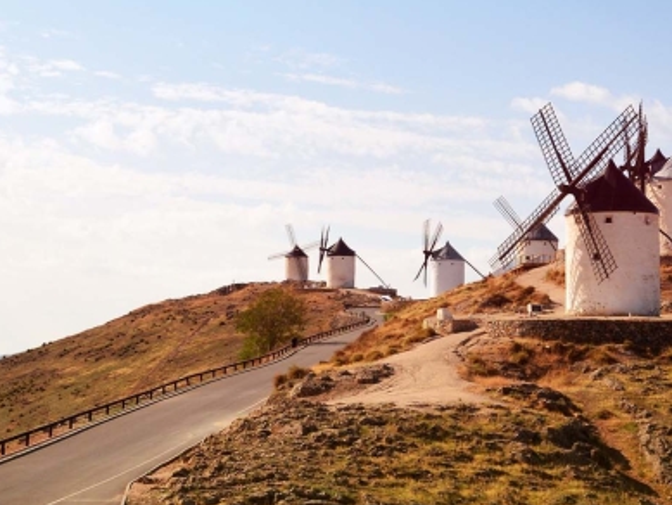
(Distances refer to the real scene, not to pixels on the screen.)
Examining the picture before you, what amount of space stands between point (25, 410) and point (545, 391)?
45.4 m

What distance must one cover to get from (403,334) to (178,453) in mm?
22246

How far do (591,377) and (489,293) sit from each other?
21.4 meters

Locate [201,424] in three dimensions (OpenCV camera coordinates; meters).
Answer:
(-4.82, 6.29, 43.25)

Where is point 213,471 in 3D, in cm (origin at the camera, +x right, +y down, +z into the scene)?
(-329, 600, 3251)

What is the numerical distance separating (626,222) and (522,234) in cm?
1030

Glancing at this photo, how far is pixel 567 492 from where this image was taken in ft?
101

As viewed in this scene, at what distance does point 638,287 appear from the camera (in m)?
49.1

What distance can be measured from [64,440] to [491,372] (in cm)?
1563

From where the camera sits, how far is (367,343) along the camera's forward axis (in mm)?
58150

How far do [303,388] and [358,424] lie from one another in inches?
354

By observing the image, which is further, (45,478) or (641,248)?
(641,248)

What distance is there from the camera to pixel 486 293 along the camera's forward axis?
6421cm

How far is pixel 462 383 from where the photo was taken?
141ft

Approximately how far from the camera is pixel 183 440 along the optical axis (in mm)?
40065

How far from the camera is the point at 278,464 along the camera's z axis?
32343 millimetres

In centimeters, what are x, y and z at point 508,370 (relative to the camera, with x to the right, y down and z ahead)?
(662, 452, 4413)

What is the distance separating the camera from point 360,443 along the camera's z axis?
3443cm

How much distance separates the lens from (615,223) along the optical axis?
48.7m
